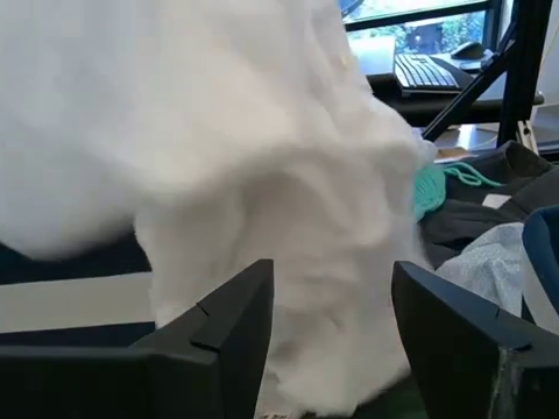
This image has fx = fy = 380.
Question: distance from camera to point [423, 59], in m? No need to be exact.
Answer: 1.14

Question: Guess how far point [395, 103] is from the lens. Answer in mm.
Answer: 937

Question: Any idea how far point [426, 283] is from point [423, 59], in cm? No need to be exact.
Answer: 122

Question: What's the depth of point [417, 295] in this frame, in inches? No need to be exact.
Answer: 3

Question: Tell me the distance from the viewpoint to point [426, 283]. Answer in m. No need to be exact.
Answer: 0.08

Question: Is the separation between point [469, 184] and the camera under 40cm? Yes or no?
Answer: No

